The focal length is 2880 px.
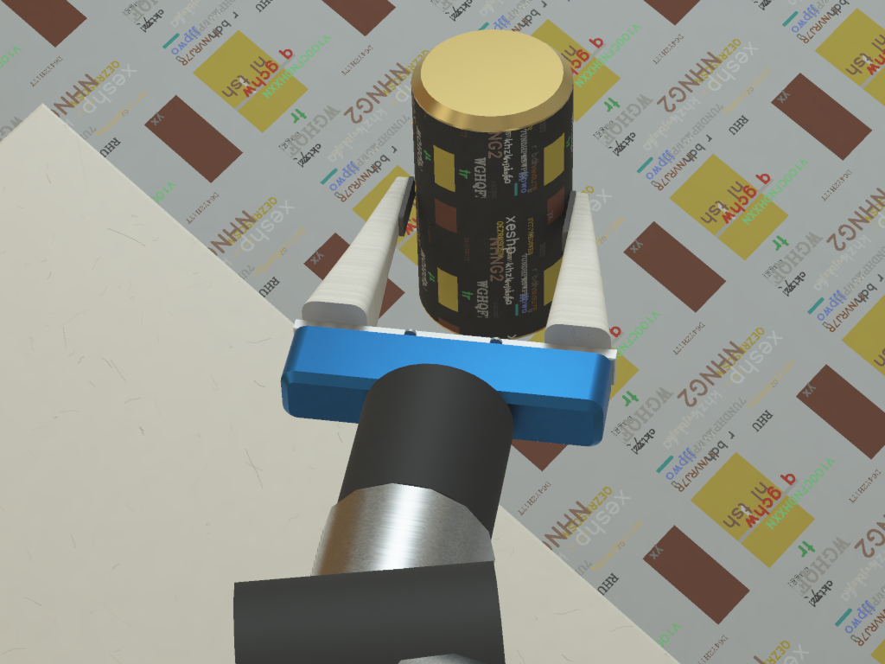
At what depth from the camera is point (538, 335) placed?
7.390 feet

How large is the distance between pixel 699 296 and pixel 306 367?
1.180 meters

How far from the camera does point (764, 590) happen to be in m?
2.175

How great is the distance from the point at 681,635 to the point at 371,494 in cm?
115.6

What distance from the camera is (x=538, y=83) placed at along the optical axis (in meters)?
1.162

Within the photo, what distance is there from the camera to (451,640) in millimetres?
972

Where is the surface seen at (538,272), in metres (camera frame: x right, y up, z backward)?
(0.040, 0.025, -1.205)

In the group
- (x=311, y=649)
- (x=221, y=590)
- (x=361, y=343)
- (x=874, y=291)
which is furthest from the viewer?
(x=874, y=291)

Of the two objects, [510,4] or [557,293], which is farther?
[510,4]

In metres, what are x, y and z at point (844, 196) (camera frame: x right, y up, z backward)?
(0.320, 0.108, -2.294)

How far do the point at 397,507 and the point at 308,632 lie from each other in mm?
73

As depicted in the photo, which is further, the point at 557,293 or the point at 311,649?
the point at 557,293

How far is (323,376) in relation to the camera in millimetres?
1110

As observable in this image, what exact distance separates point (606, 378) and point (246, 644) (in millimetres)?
207

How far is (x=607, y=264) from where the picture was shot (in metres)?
2.274

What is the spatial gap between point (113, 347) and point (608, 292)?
0.842m

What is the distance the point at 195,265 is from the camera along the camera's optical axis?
1.495m

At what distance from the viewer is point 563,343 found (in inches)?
44.37

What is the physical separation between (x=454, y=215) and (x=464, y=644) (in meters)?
0.261

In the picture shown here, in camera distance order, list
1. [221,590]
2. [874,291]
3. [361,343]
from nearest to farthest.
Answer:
[361,343], [221,590], [874,291]

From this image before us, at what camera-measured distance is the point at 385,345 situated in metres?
1.121

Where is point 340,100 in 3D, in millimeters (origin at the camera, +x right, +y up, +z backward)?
(-83, 187, -2329)

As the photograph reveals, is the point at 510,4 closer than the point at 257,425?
No
